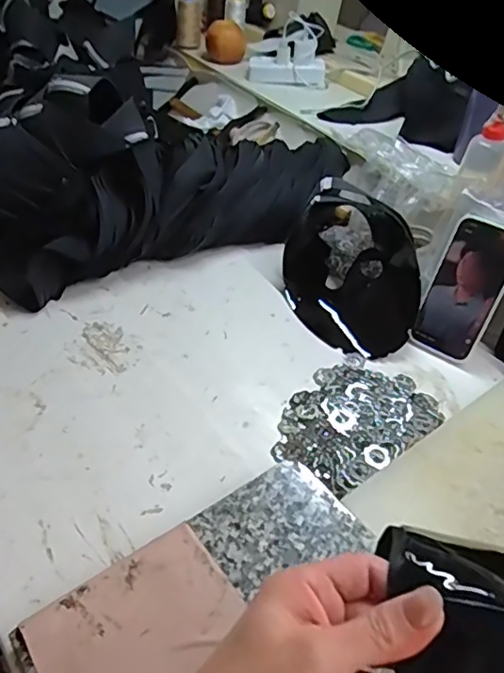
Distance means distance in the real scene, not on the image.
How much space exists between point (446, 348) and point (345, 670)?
0.519 m

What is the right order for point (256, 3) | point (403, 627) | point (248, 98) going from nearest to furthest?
point (403, 627)
point (248, 98)
point (256, 3)

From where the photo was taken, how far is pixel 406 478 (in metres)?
0.549

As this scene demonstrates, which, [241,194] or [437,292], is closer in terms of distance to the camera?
[437,292]

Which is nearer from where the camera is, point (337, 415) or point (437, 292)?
point (337, 415)

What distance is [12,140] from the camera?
2.698 ft

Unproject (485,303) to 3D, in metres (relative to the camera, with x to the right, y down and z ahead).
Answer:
(0.275, -0.039, 0.677)

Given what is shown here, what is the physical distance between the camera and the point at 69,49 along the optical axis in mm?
1238

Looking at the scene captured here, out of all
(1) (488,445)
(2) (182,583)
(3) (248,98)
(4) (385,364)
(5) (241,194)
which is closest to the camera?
(2) (182,583)

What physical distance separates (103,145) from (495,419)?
0.701m

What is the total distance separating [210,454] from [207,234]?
35.9cm

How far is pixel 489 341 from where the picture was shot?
0.750 metres

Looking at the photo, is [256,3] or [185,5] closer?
[185,5]

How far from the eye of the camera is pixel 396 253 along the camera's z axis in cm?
74.6

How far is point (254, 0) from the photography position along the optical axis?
56.70 inches

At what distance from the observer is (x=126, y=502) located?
53.4 cm

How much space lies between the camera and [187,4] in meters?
1.280

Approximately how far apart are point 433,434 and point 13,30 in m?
1.131

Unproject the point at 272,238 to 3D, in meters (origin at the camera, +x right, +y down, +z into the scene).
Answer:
(0.031, -0.150, 0.873)

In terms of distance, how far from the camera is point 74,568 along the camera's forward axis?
48.5 centimetres

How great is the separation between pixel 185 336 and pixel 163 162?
25.7 cm

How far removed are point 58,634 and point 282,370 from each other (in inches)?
14.24

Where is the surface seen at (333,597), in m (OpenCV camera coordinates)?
(0.037, 0.120, 0.265)
